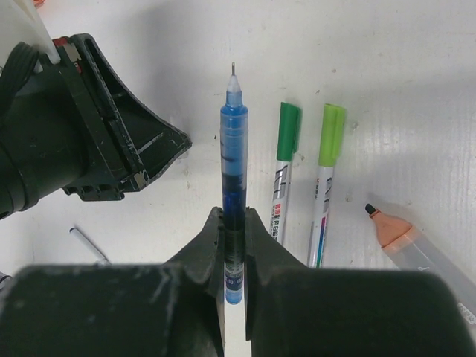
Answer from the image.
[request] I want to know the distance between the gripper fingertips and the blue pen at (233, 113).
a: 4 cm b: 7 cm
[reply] b
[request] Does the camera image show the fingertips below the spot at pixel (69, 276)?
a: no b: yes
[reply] a
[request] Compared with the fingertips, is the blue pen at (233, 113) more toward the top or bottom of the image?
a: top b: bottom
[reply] a
